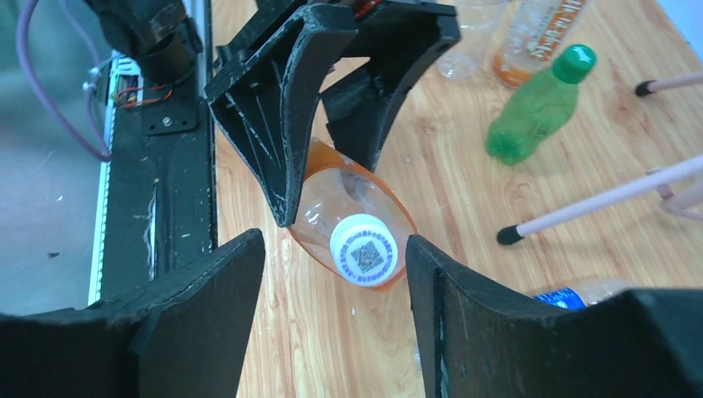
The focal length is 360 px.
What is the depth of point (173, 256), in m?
0.392
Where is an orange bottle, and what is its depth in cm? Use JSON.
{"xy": [352, 228], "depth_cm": 15.6}
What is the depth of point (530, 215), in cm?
42.0
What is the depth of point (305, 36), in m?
0.121
